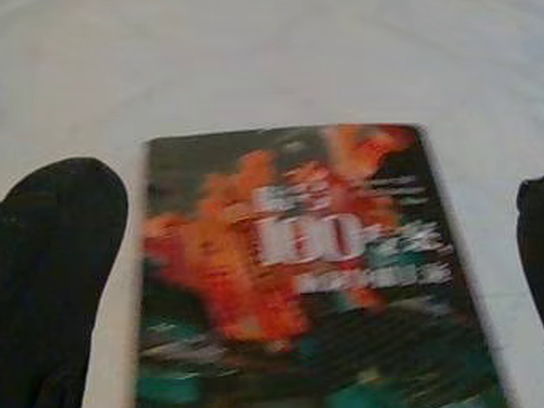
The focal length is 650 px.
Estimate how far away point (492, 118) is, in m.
0.35
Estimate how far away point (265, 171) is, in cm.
30.6
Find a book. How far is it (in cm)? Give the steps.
Pixel: (319, 391)
Endpoints: (139, 327), (480, 327)
Size in pixels = 480 − 139 = 341 px
Real size ≈ 13.4 cm
Distance from the camera = focal length × real size ÷ size in pixels = 650 × 13.4 ÷ 341 = 25.5 cm
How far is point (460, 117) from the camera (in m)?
0.35
